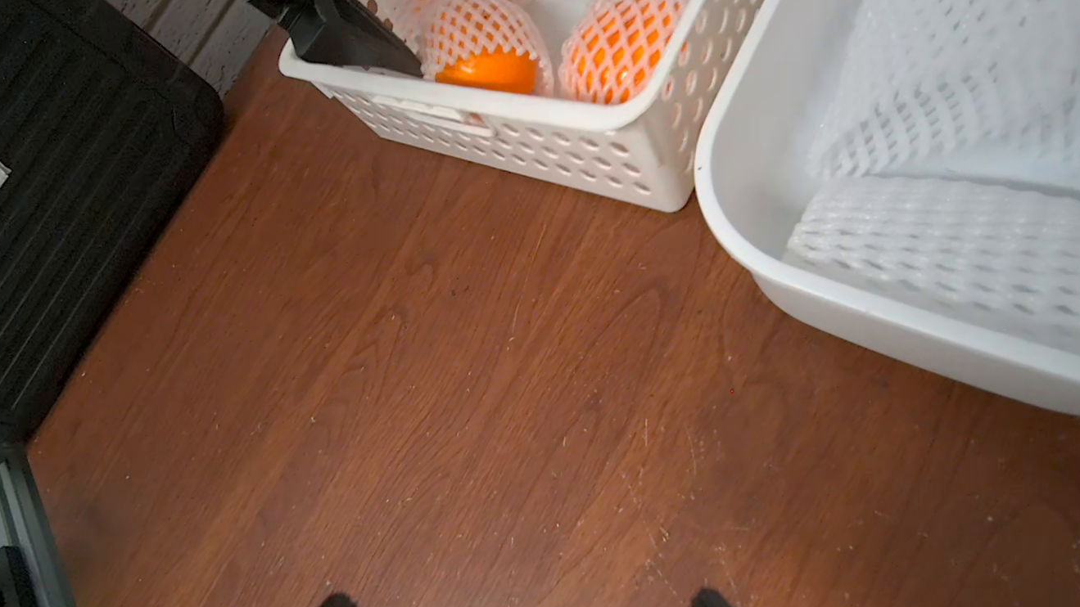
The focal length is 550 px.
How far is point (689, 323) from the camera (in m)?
0.239
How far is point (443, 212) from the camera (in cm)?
33.7
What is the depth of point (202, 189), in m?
0.485
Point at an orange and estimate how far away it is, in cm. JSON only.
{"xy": [504, 72], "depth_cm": 28.0}
